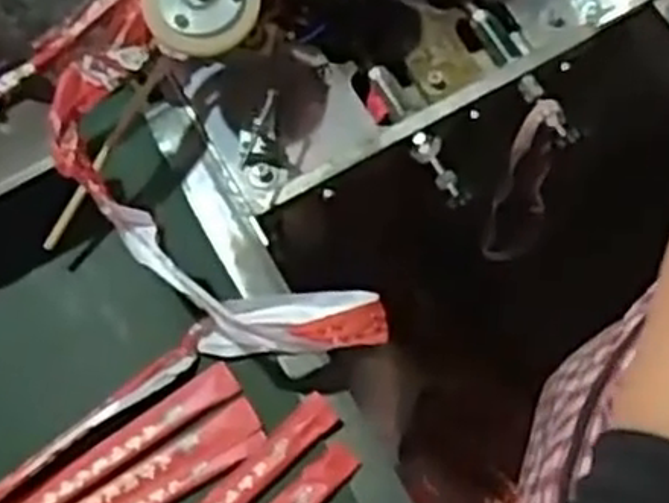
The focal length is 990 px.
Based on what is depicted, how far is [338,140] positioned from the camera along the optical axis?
86.8 centimetres

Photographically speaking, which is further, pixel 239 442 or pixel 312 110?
pixel 312 110

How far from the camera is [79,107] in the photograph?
0.79 metres

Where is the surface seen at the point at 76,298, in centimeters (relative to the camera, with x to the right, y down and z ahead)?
(-22.4, 4.1, 86.8)

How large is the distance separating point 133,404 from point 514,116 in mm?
412

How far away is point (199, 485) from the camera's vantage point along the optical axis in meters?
0.78

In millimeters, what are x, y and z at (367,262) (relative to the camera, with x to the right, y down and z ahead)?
(43, 14, 1308)

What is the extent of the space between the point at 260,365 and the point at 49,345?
0.19 metres

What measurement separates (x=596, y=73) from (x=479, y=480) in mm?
552

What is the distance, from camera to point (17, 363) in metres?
0.86

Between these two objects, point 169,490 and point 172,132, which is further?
point 172,132

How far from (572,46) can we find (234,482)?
469 millimetres

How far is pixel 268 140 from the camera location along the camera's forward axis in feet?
2.77

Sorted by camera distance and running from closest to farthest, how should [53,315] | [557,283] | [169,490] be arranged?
[169,490]
[53,315]
[557,283]

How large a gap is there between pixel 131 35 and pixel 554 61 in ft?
1.18

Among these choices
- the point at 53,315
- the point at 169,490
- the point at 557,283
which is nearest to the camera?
the point at 169,490

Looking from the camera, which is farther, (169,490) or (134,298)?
(134,298)

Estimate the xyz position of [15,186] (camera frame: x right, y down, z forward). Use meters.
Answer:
(-0.260, -0.054, 0.818)

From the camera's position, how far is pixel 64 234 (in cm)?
85.1

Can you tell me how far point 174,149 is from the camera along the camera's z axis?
2.966 feet

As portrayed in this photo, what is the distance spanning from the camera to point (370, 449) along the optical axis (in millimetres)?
790

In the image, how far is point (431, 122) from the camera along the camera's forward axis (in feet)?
2.80

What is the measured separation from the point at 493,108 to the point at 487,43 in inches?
2.64
